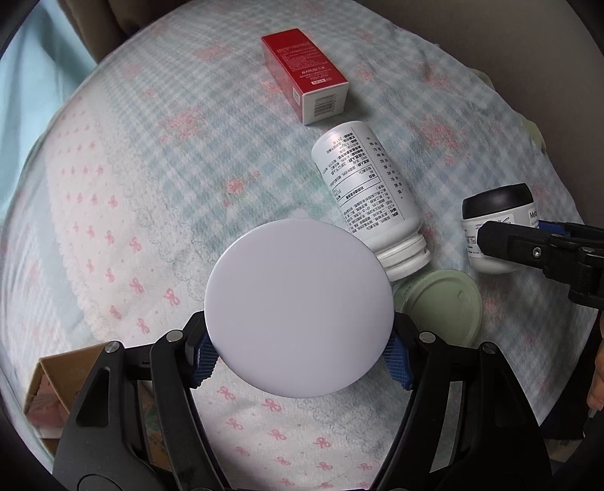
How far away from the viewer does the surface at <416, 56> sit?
It's roughly 0.202 m from the lens.
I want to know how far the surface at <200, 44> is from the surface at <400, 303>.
It comes to 0.380 m.
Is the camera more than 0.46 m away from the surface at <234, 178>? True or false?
false
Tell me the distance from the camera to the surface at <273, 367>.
Somewhere near 0.075 m.
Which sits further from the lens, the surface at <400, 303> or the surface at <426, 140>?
Looks like the surface at <426, 140>.
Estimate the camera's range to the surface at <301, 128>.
Depth: 0.192 m.
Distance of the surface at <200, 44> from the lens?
Roughly 0.223 m from the viewpoint.
